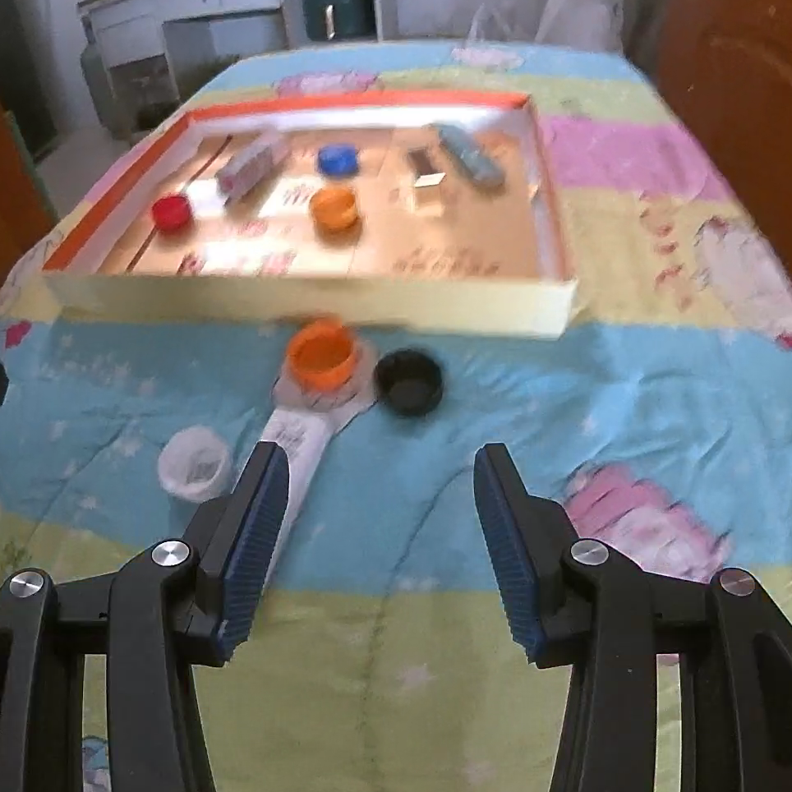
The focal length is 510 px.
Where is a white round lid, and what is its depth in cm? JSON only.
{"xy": [195, 460], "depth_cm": 19.4}
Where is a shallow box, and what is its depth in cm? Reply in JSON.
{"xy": [313, 300], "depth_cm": 23.7}
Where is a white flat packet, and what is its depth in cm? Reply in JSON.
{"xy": [301, 444], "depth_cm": 19.3}
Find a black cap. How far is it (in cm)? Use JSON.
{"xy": [409, 382], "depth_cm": 21.2}
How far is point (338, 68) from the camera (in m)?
0.543
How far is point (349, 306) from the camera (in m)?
0.237
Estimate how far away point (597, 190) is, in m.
0.321
